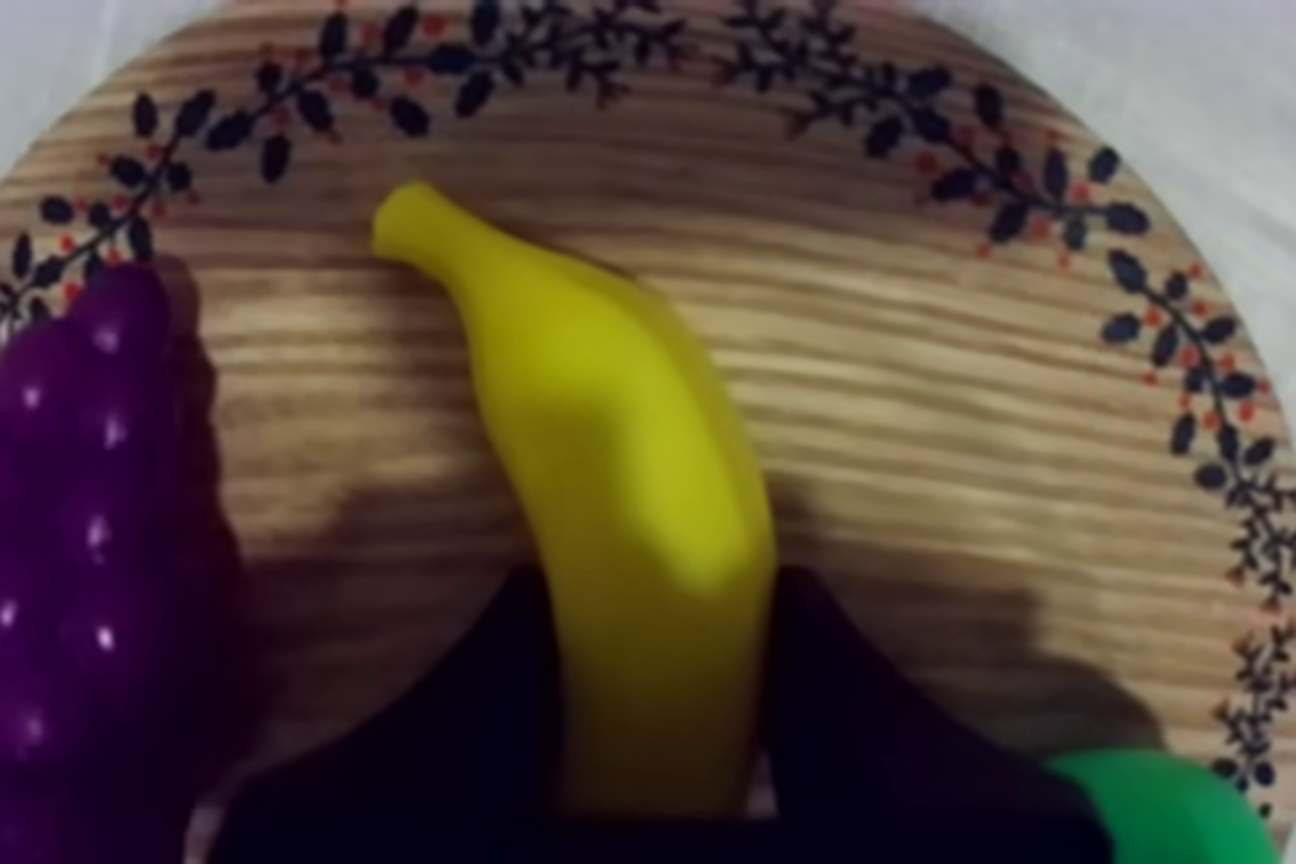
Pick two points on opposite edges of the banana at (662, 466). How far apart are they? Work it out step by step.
True span ≈ 3.2 cm
Edge pixels: (525, 514), (746, 437)
Span in the image = sqrt((746 - 525)^2 + (514 - 437)^2) = 234 px
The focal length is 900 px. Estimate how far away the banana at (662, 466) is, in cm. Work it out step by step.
Depth = focal length * true span / span in the image = 900 * 3.2 / 234 = 12.3 cm
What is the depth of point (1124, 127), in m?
0.144
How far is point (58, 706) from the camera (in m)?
0.092
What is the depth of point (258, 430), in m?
0.131
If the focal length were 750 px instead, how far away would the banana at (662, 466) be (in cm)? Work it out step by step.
Depth = focal length * true span / span in the image = 750 * 3.2 / 234 = 10.3 cm
